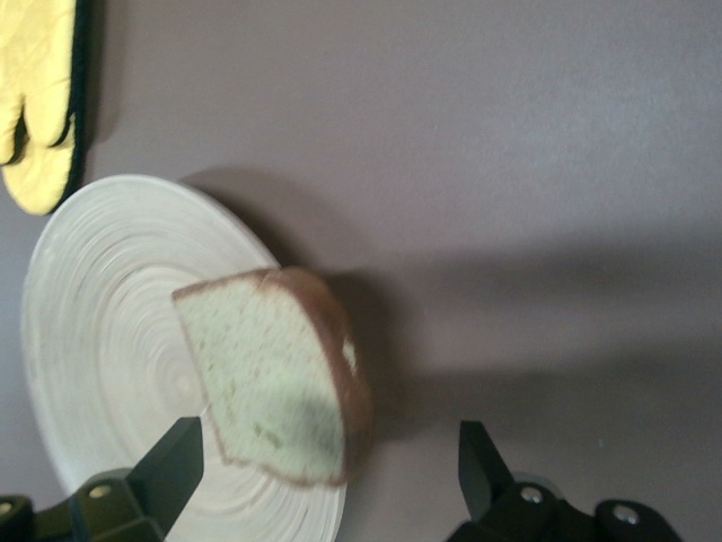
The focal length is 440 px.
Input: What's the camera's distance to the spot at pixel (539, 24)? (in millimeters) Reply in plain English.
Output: From where the picture was taken, the spot at pixel (539, 24) is about 188 millimeters away.
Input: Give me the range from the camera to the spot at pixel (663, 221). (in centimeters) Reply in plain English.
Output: From where the picture was taken, the spot at pixel (663, 221) is about 17.7 centimeters away.
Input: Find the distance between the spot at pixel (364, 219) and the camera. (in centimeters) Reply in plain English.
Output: Measured from the camera, the spot at pixel (364, 219) is 24.0 centimeters away.
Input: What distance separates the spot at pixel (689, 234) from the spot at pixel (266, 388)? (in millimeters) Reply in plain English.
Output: Taking depth into account, the spot at pixel (689, 234) and the spot at pixel (266, 388) are 204 millimeters apart.
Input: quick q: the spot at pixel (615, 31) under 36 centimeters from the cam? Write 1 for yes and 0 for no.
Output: 1
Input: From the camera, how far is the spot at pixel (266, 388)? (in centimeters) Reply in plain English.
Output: The spot at pixel (266, 388) sits 22.8 centimeters from the camera.
